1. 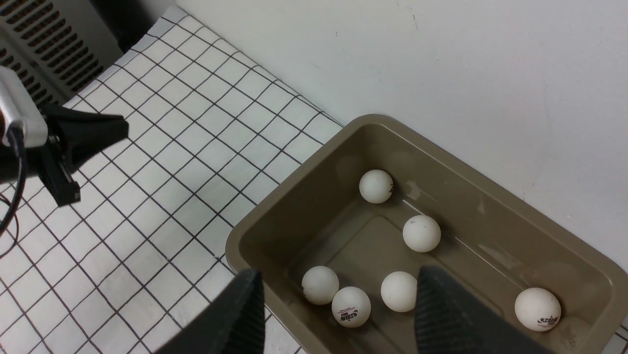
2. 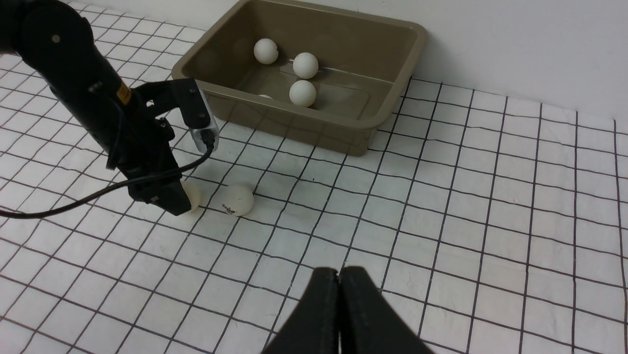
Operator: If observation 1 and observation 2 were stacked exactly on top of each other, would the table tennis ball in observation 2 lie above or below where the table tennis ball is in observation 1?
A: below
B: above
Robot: B
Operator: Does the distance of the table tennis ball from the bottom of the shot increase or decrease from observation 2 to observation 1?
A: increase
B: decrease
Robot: B
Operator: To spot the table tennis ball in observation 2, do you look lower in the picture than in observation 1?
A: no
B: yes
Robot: A
